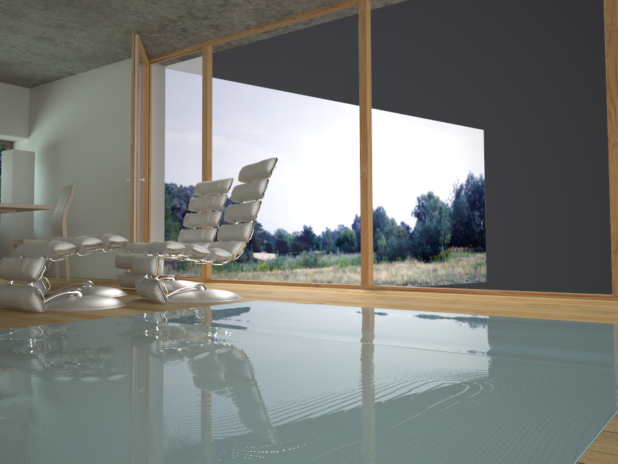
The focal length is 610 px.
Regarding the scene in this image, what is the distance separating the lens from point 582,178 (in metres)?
4.02

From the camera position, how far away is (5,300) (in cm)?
344

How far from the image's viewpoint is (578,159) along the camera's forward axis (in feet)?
13.2

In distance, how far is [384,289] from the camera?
487 centimetres

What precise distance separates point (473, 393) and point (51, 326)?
2.01 metres

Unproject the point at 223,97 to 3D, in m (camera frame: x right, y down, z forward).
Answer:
(-0.85, -1.34, 6.01)

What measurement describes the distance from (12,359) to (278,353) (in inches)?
33.6

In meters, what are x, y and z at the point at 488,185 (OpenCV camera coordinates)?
(1.31, -0.34, 4.40)

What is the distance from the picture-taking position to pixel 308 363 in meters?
1.87

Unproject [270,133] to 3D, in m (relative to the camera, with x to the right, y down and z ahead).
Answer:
(-0.36, -0.92, 5.63)

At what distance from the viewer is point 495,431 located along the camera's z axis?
46.4 inches

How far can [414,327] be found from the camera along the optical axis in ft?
8.72

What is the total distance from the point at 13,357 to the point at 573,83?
146 inches

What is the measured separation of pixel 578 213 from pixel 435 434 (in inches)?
130

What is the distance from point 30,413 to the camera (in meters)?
1.33

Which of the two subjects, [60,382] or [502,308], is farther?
[502,308]

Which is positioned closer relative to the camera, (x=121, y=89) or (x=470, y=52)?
(x=470, y=52)

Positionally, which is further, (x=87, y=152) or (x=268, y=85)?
(x=87, y=152)

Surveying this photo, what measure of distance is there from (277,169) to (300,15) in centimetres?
141

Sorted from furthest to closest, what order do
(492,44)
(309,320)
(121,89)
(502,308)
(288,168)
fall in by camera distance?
(121,89)
(288,168)
(492,44)
(502,308)
(309,320)

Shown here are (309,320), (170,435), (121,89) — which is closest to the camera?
(170,435)

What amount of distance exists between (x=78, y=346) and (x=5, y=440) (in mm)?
1105

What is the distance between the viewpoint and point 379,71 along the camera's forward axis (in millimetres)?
4950
